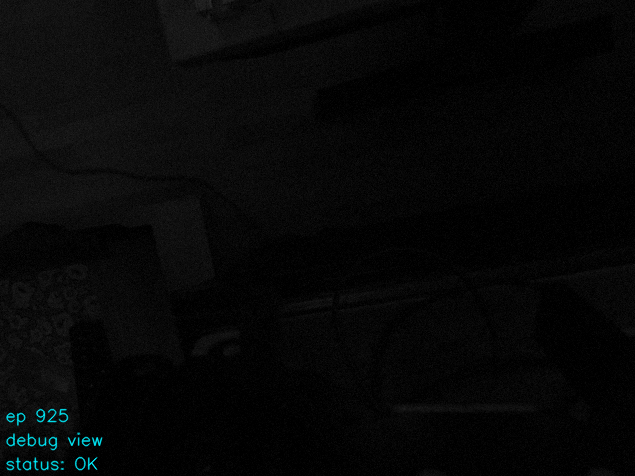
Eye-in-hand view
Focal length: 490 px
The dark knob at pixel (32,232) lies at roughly 39.8 cm from the camera.
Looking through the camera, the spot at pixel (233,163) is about 122.8 cm away.
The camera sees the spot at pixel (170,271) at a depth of 104.6 cm.
